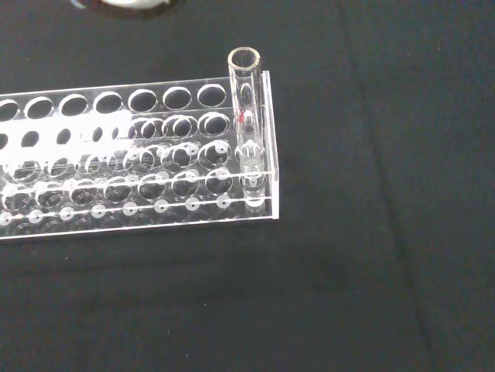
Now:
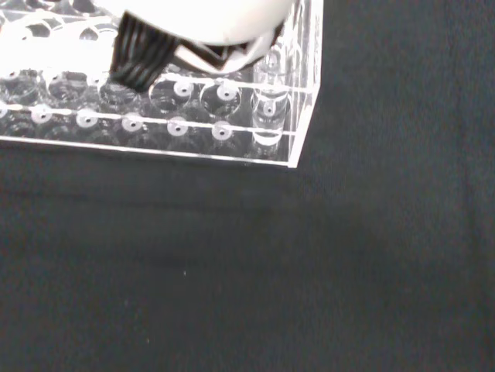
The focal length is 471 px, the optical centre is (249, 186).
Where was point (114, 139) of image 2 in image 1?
[149, 220]
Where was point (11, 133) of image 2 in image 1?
[75, 228]
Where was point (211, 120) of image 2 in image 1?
[215, 197]
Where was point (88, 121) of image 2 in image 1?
[131, 210]
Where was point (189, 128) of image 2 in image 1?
[201, 204]
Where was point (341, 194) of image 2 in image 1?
[313, 232]
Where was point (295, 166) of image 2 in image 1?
[277, 217]
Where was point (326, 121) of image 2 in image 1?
[294, 181]
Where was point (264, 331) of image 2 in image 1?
[274, 335]
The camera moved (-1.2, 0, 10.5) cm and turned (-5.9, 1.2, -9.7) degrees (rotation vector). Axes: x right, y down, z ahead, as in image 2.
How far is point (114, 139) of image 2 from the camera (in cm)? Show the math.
Match in image 1: (149, 220)
Lens distortion: small
Without the rotation = (149, 220) rotated by (5.9, -1.2, 9.7) degrees = (138, 153)
Shift in x = 138 - 114 = 24 px
Pixels from centre = 138 - 249 = -111 px
Depth = (focal length * move right - pixels from centre * move ahead) / shift = (471 * (-1.2) - (-111) * 10.5) / 24 = (-565.2 - (-1165.5)) / 24 = 600.3 / 24 = 25.0 cm
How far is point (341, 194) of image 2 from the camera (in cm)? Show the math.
Match in image 1: (313, 232)
Lens distortion: small
Without the rotation = (313, 232) rotated by (5.9, -1.2, 9.7) degrees = (298, 193)
Shift in x = 298 - 341 = -43 px
Pixels from centre = 298 - 249 = 49 px
Depth = (focal length * move right - pixels from centre * move ahead) / shift = (471 * (-1.2) - 49 * 10.5) / (-43) = (-565.2 - 514.5) / (-43) = -1079.7 / (-43) = 25.1 cm
